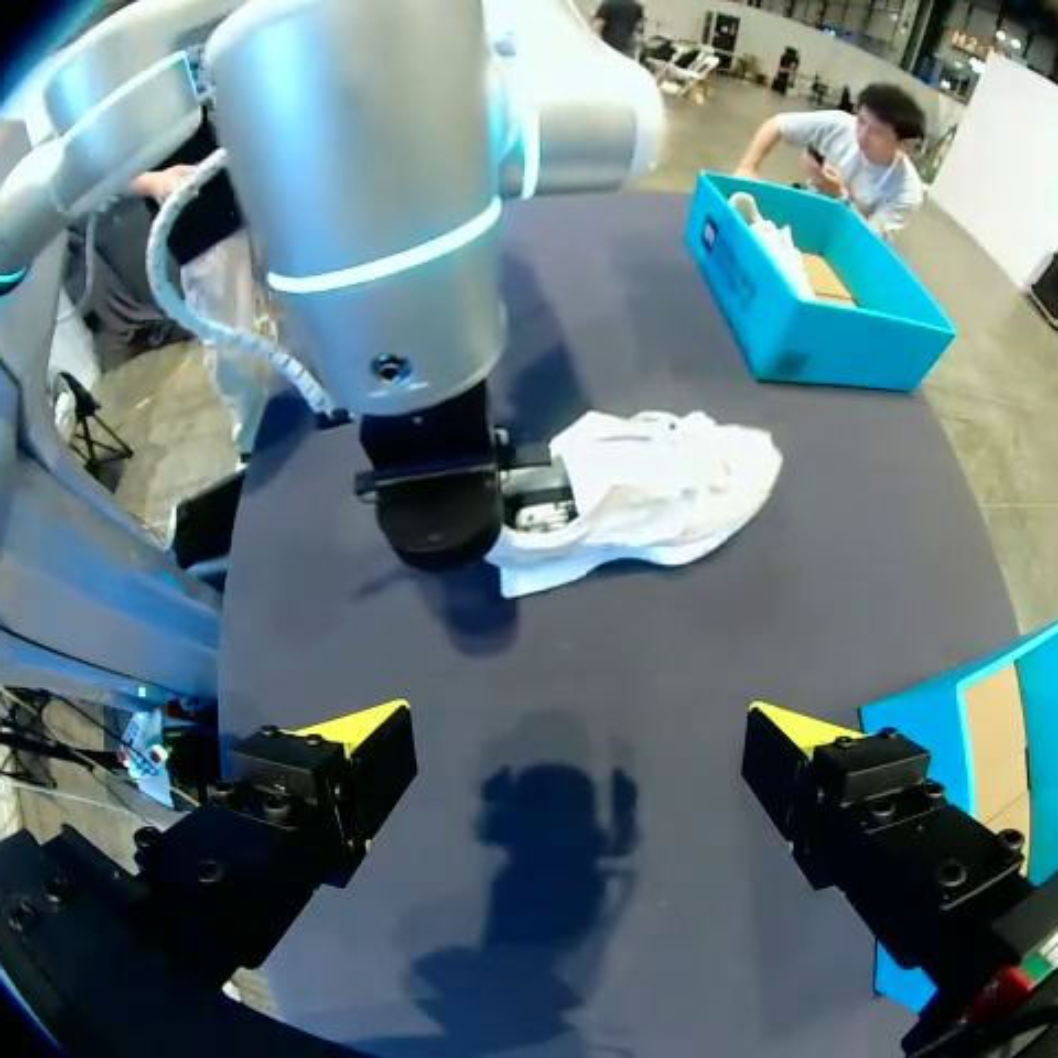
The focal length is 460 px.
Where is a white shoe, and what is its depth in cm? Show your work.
Position in the image: (666, 486)
Edges: (617, 420), (645, 561)
Apparent size = √((645 - 617)² + (561 - 420)²) = 144 px
Physical size ≈ 12.4 cm
Distance from the camera = focal length · physical size / apparent size = 460 · 12.4 / 144 = 39.6 cm
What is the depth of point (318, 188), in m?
0.093
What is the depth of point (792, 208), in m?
0.602
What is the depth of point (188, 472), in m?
1.313
